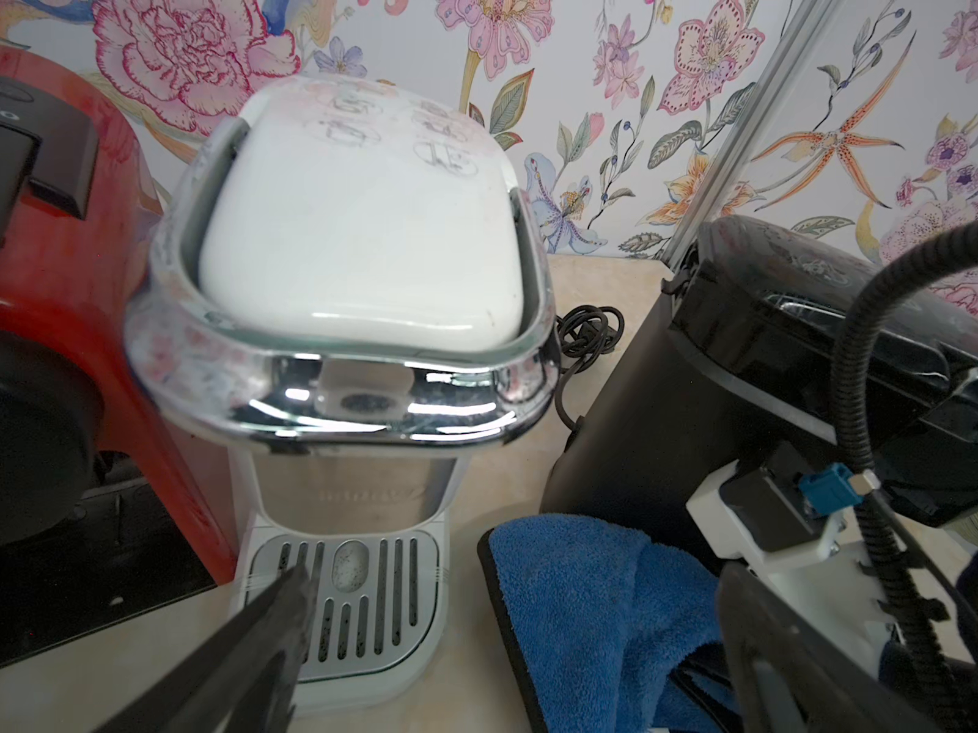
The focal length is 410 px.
The gripper should point straight at the cloth at pixel (584,595). How far must it move in each in-plane direction? Reply in plain English.
Aiming the tool tip at the cloth at pixel (584,595) without moving forward requires 3 cm right and 11 cm down.

Work out how far the cloth at pixel (584,595) is from the camera's viewpoint. Reply in plain English.
The cloth at pixel (584,595) is at a depth of 21 cm.

